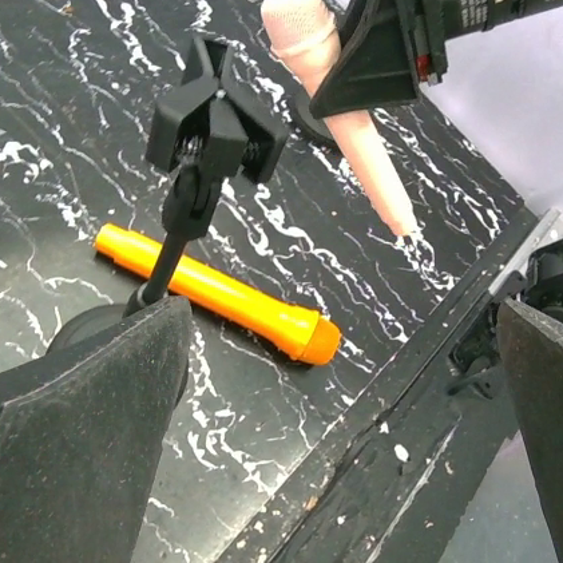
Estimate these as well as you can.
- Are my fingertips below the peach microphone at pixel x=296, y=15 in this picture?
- Yes.
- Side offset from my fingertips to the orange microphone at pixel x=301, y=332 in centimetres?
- Left by 4.2 centimetres.
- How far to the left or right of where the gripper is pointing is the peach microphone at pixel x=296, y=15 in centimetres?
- Left by 3.4 centimetres.
